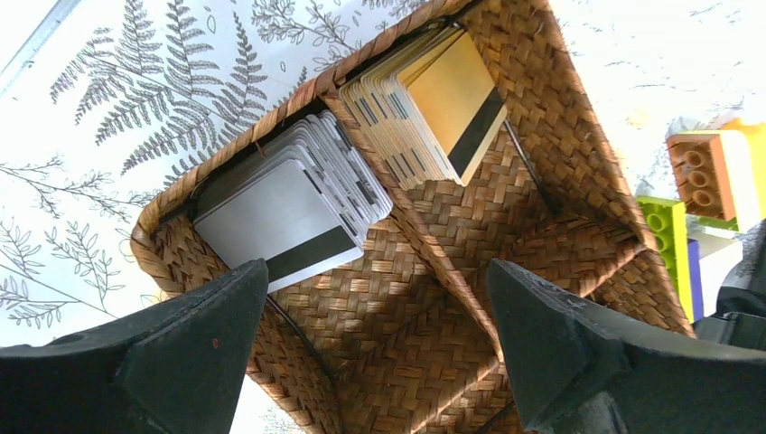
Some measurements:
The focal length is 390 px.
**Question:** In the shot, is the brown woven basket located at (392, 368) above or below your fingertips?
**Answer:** Below.

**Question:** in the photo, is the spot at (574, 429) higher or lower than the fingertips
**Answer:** Lower.

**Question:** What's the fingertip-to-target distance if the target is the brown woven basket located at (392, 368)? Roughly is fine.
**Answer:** Roughly 11cm.

